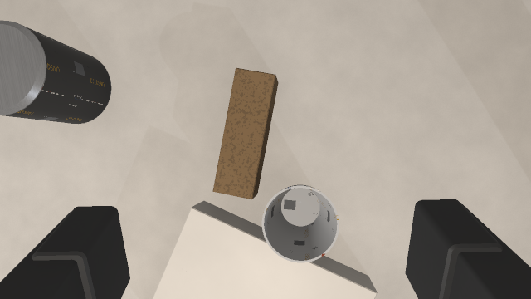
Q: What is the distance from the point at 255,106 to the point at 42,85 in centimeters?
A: 17 centimeters
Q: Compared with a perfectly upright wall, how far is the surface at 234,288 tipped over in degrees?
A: 90°
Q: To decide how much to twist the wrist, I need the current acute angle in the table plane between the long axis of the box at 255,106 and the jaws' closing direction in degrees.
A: 78°
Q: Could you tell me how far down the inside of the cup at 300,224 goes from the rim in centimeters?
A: 9 centimeters
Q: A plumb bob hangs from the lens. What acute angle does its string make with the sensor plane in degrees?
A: 85°
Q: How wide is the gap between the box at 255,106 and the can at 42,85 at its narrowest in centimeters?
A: 13 centimeters
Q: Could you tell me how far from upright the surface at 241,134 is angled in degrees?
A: 90°
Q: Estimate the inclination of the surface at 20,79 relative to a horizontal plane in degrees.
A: 0°
